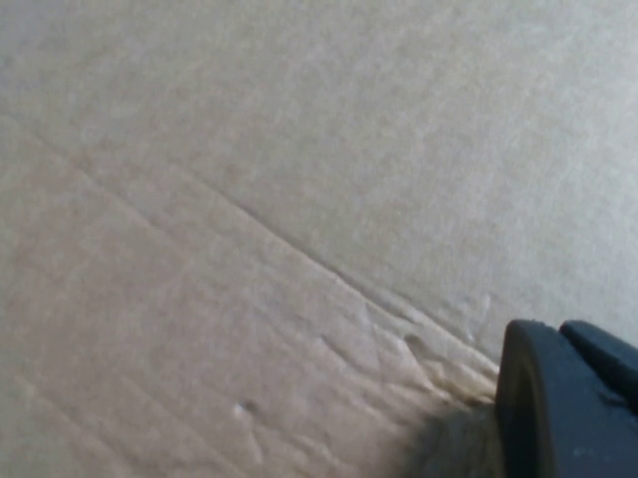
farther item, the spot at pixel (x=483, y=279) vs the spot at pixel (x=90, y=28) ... The spot at pixel (x=90, y=28).
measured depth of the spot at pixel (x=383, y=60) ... 16.9 cm.
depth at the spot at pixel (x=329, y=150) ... 15.2 cm.
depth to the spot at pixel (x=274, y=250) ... 13.9 cm.
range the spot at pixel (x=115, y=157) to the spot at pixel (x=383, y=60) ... 7.7 cm.
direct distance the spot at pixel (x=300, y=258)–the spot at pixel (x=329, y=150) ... 3.1 cm.
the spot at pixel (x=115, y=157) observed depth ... 15.2 cm.
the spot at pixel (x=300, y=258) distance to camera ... 13.9 cm.
